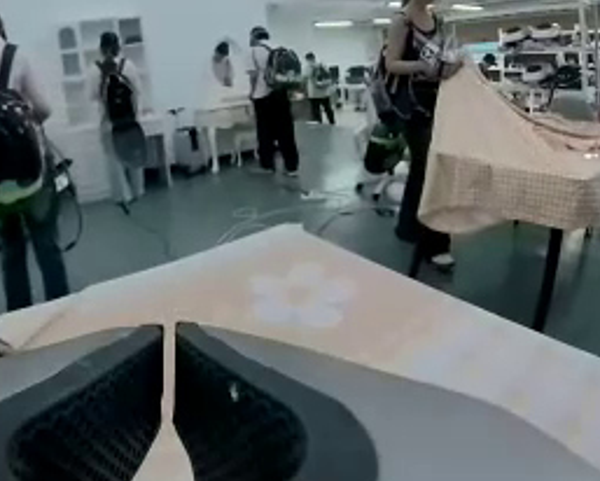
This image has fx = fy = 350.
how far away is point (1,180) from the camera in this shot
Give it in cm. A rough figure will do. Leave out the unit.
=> 77
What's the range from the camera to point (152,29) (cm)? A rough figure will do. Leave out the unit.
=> 310
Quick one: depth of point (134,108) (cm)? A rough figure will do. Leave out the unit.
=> 257
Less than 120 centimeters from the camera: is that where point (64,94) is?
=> No
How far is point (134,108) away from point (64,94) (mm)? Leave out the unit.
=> 1043
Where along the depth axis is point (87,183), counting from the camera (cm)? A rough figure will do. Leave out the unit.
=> 304
